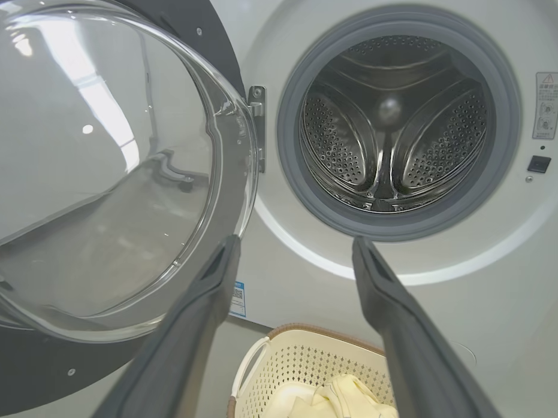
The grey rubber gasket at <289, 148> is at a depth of 18.3 in.
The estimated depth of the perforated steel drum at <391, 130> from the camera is 17.0 in.
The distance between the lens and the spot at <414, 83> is 15.0 in.
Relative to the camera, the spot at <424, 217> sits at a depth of 17.5 in.
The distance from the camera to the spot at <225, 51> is 13.5 in.
